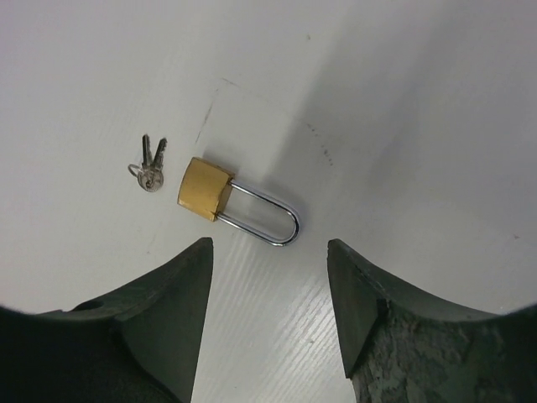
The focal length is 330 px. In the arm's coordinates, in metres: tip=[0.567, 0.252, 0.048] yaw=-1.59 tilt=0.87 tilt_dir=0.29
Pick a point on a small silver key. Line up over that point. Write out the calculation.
Small silver key: at (149, 176)
Spot straight below the gripper: (290, 236)
Error right in the image ≈ -0.094 m
Error up in the image ≈ 0.032 m
Image right, in the arm's axes = (cos(yaw), sin(yaw)) = (cos(-1.59), sin(-1.59)) = (-0.019, -1.000)
Image up, in the arm's axes = (-sin(yaw), cos(yaw)) = (1.000, -0.019)
Move = error right * image right + error up * image up = -0.094 * (-0.019, -1.000) + 0.032 * (1.000, -0.019) = (0.034, 0.093) m
Target = tip + move = (0.567, 0.252) + (0.034, 0.093) = (0.601, 0.345) m
Length of the move = sqrt(0.034^2 + 0.093^2) = 0.099 m
Already lined up (within 0.02 m)? 0.099 >= 0.02, so no
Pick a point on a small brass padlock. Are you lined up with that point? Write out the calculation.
Small brass padlock: at (207, 185)
Spot straight below the gripper: (290, 236)
Error right in the image ≈ -0.046 m
Error up in the image ≈ 0.027 m
Image right, in the arm's axes = (cos(yaw), sin(yaw)) = (cos(-1.59), sin(-1.59)) = (-0.019, -1.000)
Image up, in the arm's axes = (-sin(yaw), cos(yaw)) = (1.000, -0.019)
Move = error right * image right + error up * image up = -0.046 * (-0.019, -1.000) + 0.027 * (1.000, -0.019) = (0.028, 0.045) m
Target = tip + move = (0.567, 0.252) + (0.028, 0.045) = (0.595, 0.297) m
Length of the move = sqrt(0.028^2 + 0.045^2) = 0.053 m
Lined up (within 0.02 m)? 0.053 >= 0.02, so no
